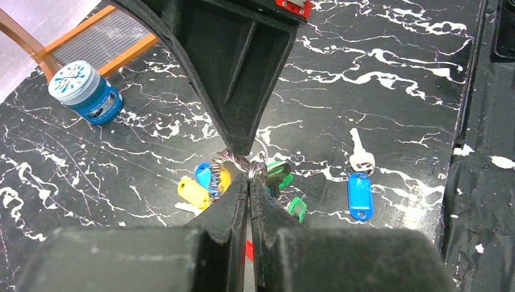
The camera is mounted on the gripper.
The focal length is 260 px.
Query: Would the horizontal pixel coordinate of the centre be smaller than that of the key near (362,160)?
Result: yes
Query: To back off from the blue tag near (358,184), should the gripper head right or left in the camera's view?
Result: left
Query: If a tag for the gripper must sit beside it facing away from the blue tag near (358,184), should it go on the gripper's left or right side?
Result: left
